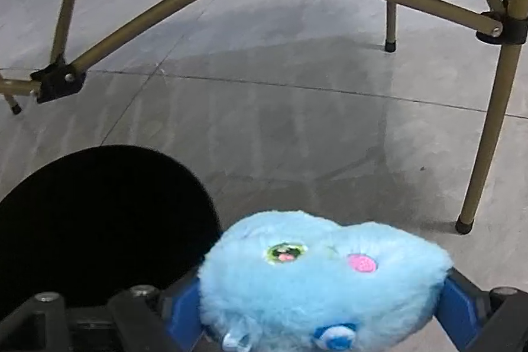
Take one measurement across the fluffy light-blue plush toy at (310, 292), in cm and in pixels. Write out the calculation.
True size ≈ 6.7 cm
Endpoints: (197, 275), (435, 311)
Apparent size = √((435 − 197)² + (311 − 275)²) = 241 px
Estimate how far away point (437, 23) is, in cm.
90.4
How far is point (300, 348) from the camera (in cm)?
10.5
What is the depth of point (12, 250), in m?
0.289
